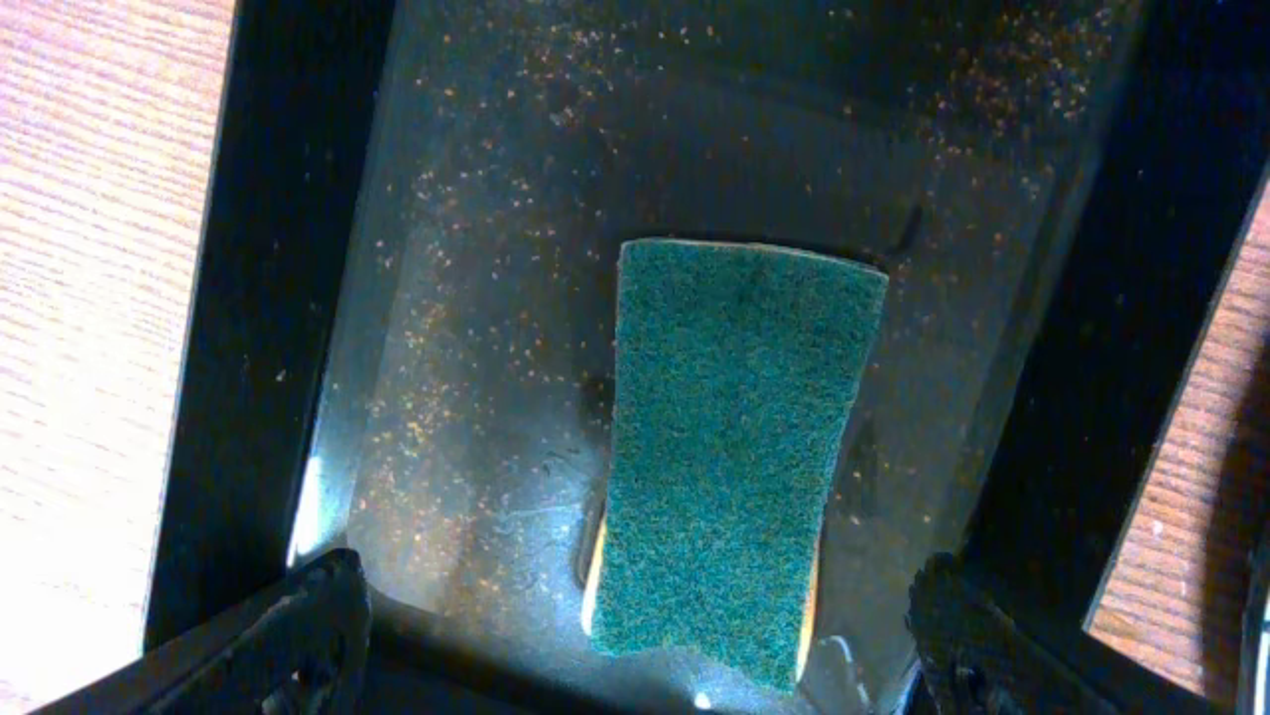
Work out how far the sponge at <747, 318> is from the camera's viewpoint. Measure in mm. 153 mm
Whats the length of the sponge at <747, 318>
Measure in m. 0.103 m
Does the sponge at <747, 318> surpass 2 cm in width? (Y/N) Y
